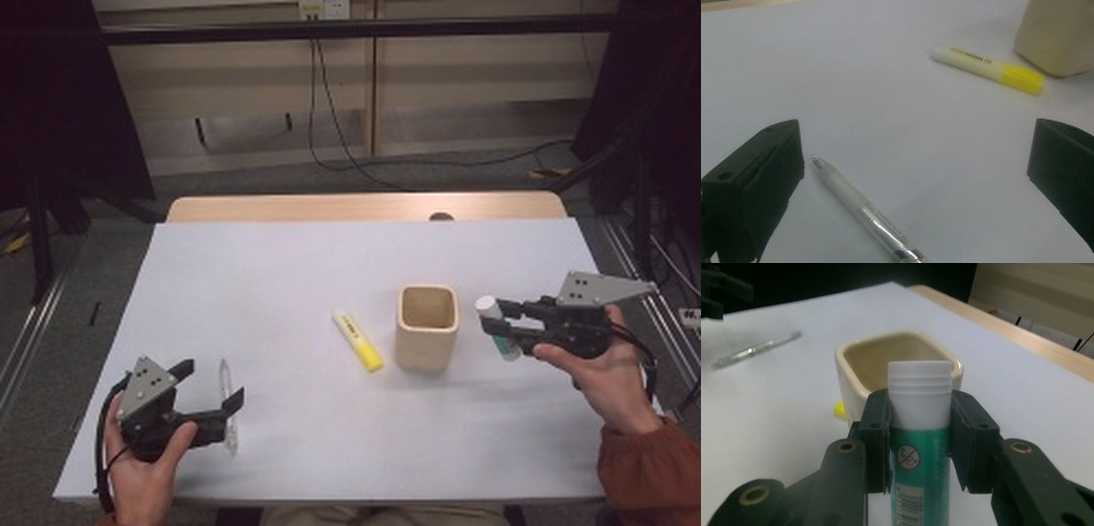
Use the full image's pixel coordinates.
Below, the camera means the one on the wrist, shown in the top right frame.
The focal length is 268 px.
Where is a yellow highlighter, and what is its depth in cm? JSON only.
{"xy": [987, 68], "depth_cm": 27.7}
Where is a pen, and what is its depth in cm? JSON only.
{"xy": [866, 214], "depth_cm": 16.2}
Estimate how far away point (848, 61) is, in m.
0.29
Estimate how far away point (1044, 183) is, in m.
0.08
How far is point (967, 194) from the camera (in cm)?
18.1
